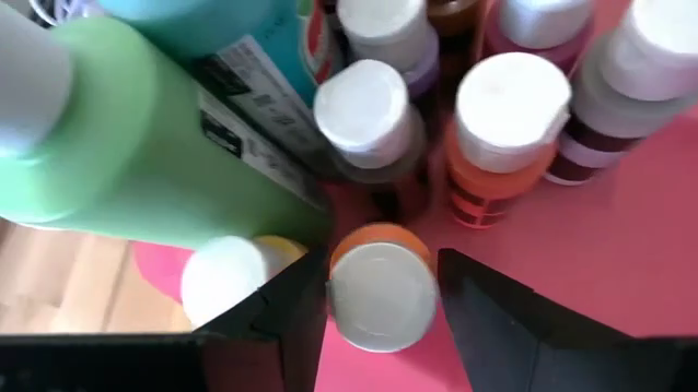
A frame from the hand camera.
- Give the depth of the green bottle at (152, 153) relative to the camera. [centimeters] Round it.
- 8 cm
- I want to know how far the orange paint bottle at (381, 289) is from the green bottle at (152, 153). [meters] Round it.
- 0.06 m
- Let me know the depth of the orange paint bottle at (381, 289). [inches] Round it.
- 4 in
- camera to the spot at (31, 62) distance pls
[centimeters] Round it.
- 6 cm
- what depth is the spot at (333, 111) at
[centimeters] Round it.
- 10 cm
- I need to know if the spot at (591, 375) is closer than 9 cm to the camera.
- yes
